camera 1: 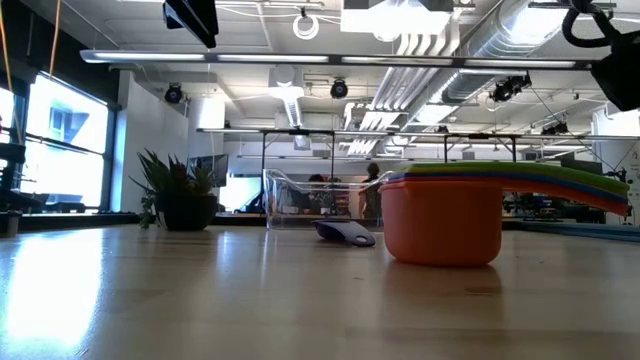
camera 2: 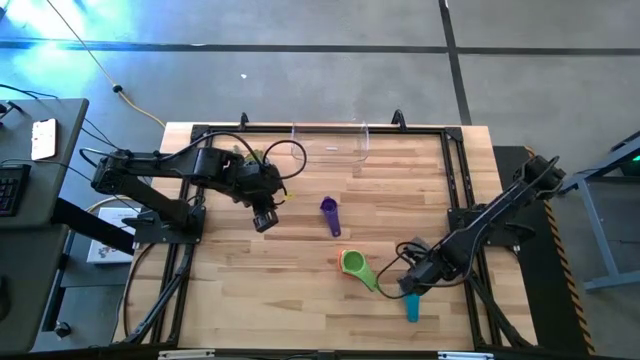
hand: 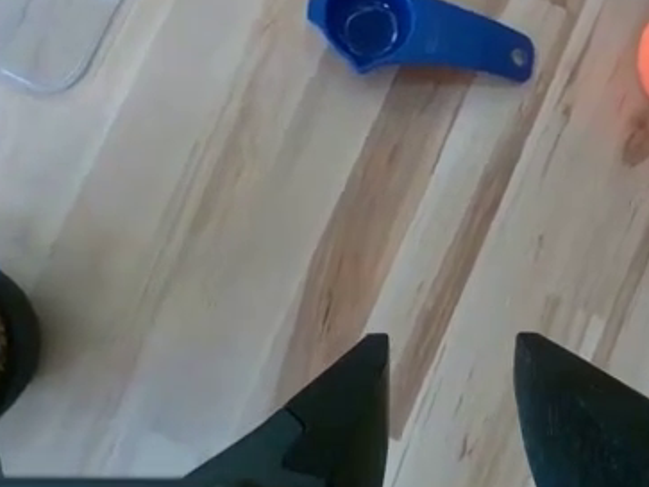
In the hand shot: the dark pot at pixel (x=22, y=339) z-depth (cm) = 30
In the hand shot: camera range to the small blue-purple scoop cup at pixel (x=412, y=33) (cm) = 33
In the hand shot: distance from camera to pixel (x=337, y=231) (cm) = 34
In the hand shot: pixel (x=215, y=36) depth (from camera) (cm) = 35
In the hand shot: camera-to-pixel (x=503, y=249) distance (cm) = 33
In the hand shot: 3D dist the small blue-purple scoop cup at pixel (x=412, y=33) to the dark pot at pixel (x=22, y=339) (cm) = 26
